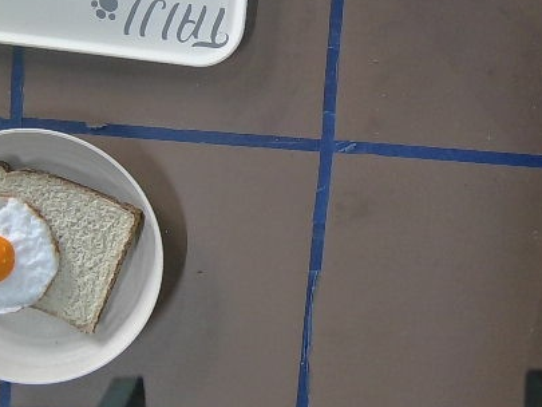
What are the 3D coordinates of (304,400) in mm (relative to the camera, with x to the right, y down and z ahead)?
(28, 163, 528)

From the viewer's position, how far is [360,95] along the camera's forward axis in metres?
0.487

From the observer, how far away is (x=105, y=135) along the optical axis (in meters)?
0.495

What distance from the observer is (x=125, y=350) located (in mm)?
524

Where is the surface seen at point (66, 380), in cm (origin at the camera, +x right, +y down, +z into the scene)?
(-16.0, 13.9, 50.2)

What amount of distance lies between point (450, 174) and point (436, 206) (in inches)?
1.10

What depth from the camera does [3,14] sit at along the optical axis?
18.82 inches

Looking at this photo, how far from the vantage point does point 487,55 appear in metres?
0.480

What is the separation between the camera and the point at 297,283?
0.512 m

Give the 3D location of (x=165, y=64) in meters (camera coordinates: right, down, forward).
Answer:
(-0.083, -0.109, 0.485)

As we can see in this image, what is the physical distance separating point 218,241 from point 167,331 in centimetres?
8.6

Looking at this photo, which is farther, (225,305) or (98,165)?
(225,305)

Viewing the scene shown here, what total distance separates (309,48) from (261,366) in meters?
0.261

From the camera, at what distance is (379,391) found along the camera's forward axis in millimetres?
526

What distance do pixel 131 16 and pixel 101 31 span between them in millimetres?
27

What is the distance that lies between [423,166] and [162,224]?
8.46 inches

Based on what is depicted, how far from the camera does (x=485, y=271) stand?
509 mm

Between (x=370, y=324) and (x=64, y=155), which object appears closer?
(x=64, y=155)

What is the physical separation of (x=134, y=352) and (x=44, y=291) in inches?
3.53

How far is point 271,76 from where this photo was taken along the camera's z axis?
1.592 ft
